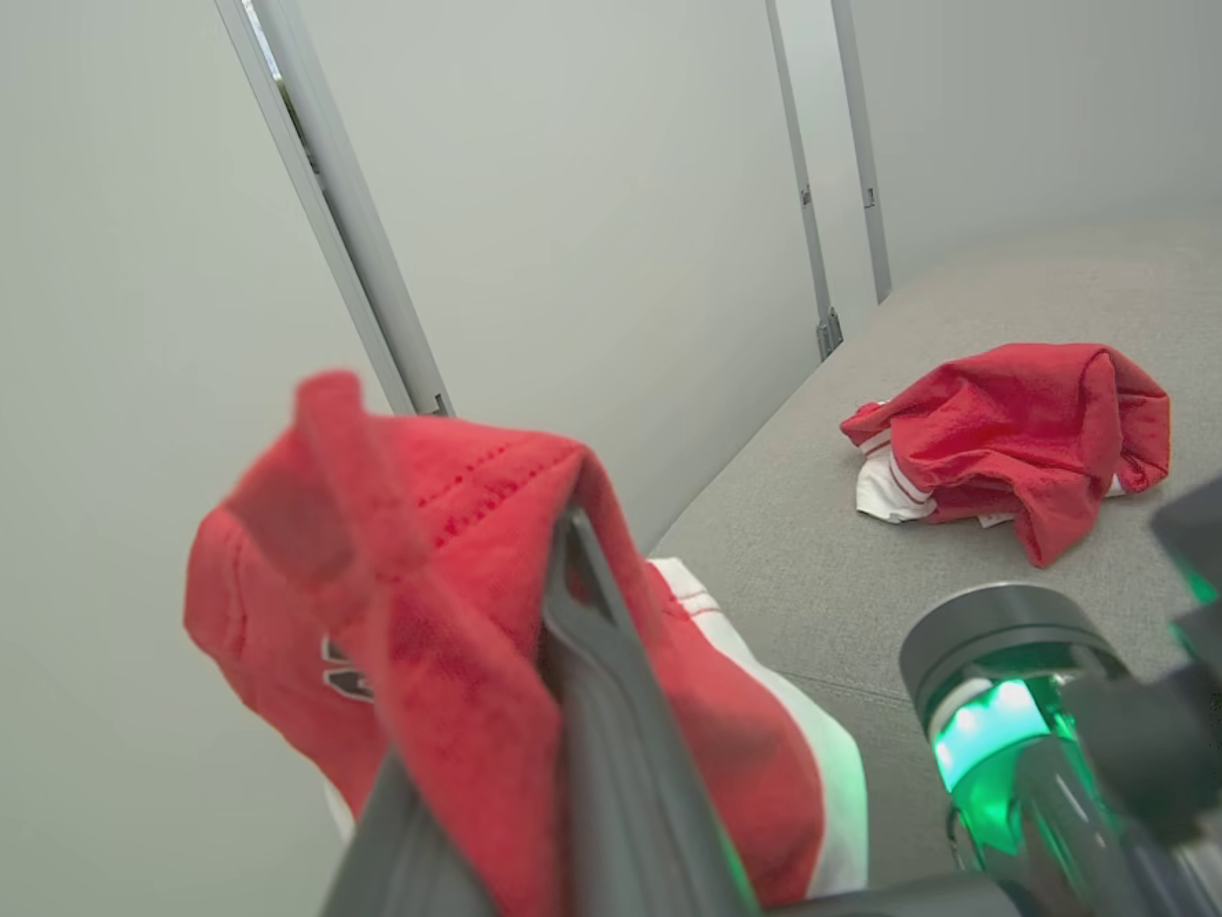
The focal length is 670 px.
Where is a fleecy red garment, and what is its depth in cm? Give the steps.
Location: (1028, 421)
Edges: (964, 358), (1091, 526)
Span in pixels = √((1091 - 964)² + (526 - 358)²) = 211 px
Real span ≈ 13.3 cm
Depth = focal length × real span / span in pixels = 670 × 13.3 / 211 = 42.2 cm
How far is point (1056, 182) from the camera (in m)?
1.157
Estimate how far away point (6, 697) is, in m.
0.467
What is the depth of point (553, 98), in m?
0.862
